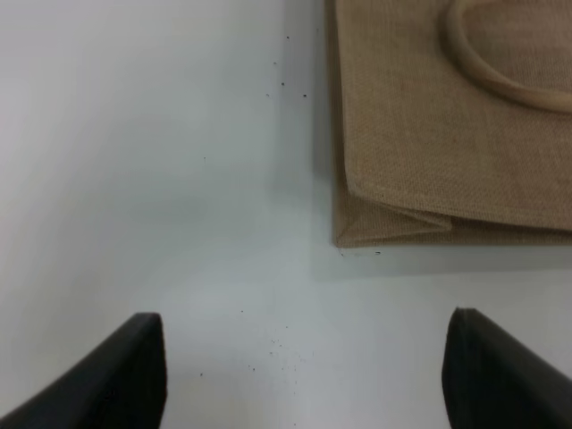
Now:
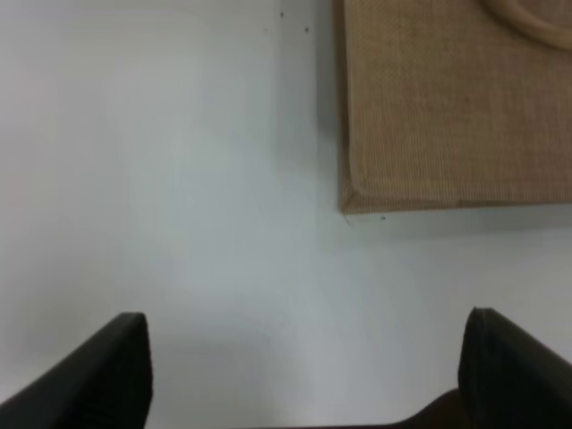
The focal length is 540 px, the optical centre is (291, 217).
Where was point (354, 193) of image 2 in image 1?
[348, 224]
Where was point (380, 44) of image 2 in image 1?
[373, 89]
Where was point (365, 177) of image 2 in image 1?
[360, 185]
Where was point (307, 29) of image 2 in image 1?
[305, 95]
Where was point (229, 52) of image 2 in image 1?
[234, 110]
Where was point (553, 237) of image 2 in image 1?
[553, 285]
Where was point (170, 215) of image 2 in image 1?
[160, 240]
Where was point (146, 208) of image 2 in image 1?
[136, 232]
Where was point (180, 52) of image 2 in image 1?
[189, 107]
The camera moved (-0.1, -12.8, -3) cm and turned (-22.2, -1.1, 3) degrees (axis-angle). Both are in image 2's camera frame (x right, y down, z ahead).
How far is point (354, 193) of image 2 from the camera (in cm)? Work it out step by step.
In image 1: (348, 224)
Lens distortion: small
Without the rotation = (348, 224) rotated by (22.2, 1.1, -3) degrees = (358, 1)
Disparity in y = 1 − 193 = -192 px
Pixels from centre = 1 − 217 = -216 px
Depth = (focal length × move down − pixels from centre × move ahead) ÷ disparity = (540 × (-12.8) − (-216) × (-3)) ÷ (-192) = (-6912 − 648) ÷ (-192) = -7560 ÷ (-192) = 39.4 cm
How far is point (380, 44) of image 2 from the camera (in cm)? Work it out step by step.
In image 1: (373, 89)
Lens distortion: small
Without the rotation = (373, 89) rotated by (22.2, 1.1, -3) degrees = (387, -175)
Disparity in y = -175 − 44 = -219 px
Pixels from centre = -175 − 217 = -392 px
Depth = (focal length × move down − pixels from centre × move ahead) ÷ disparity = (540 × (-12.8) − (-392) × (-3)) ÷ (-219) = (-6912 − 1176) ÷ (-219) = -8088 ÷ (-219) = 36.9 cm
